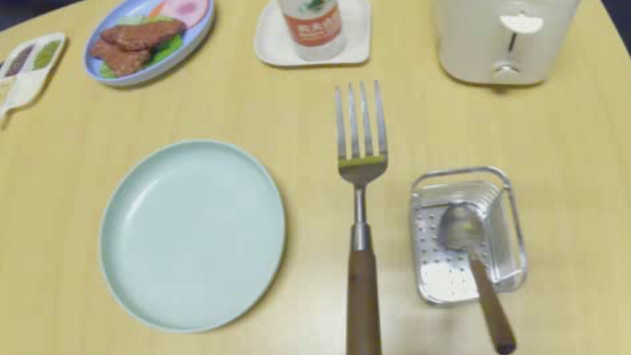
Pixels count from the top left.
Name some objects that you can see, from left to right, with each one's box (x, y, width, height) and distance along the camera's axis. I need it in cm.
1. light blue round plate: [100, 140, 185, 192], 39.9 cm
2. brown meat: [101, 20, 83, 31], 47.1 cm
3. clear glass container: [410, 167, 117, 137], 36.7 cm

